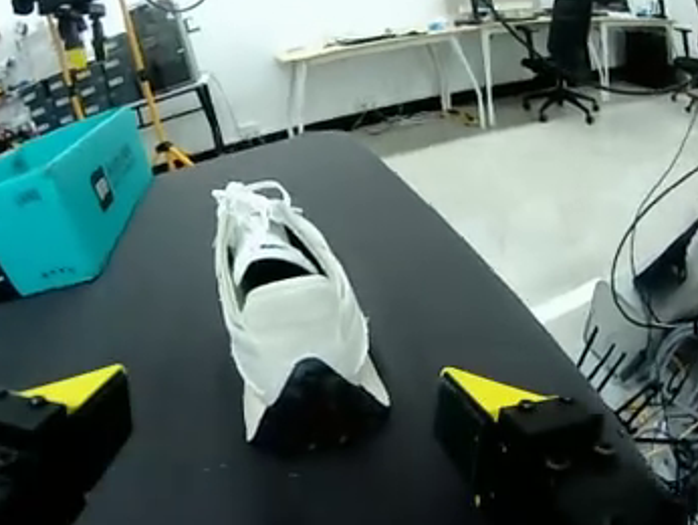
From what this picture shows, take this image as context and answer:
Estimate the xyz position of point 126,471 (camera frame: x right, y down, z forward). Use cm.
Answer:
(-14.3, 14.7, 23.4)

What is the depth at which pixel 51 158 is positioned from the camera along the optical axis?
0.708 m

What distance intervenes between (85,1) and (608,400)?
1.368 meters

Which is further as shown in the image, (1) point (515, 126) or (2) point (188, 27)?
(1) point (515, 126)

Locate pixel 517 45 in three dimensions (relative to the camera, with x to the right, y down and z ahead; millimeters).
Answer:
(1535, -1805, 3137)

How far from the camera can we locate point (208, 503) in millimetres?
216

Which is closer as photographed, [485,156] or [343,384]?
[343,384]

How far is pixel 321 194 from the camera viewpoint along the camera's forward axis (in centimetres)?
56.2

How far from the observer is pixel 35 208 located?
39.4cm

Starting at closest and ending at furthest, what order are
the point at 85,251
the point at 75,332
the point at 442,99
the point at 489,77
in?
the point at 75,332 < the point at 85,251 < the point at 489,77 < the point at 442,99

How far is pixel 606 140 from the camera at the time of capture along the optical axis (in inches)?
98.75

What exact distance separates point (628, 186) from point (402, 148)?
1552 millimetres

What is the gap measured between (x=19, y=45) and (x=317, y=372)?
3607 mm

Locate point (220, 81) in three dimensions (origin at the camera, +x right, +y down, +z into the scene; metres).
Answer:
(-0.938, -1.364, 2.894)

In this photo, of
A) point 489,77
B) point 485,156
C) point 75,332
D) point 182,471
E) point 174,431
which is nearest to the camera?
point 182,471

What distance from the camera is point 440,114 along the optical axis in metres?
3.394

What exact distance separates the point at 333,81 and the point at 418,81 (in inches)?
29.06

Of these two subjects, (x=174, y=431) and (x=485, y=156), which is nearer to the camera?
(x=174, y=431)

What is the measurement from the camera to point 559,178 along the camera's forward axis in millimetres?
2165

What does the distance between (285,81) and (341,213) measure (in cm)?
287.5

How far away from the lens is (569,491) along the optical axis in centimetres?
5.7

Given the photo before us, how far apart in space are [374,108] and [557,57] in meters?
1.565

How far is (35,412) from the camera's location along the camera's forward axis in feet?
0.205
